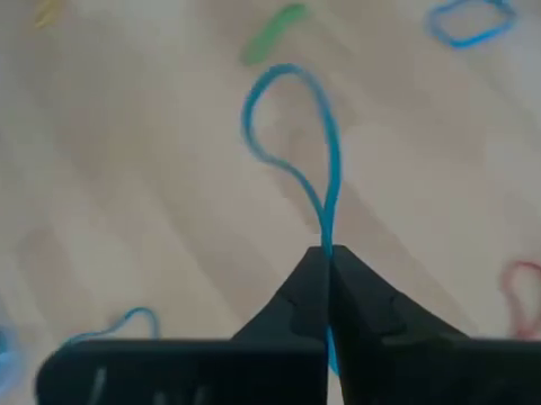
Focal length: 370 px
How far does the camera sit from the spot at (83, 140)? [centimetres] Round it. 36 centimetres
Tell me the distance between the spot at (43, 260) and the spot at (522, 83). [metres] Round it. 0.44 metres
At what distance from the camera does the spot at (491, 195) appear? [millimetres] 273 millimetres
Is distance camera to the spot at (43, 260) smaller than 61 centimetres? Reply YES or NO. YES
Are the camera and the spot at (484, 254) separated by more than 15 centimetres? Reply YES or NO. YES
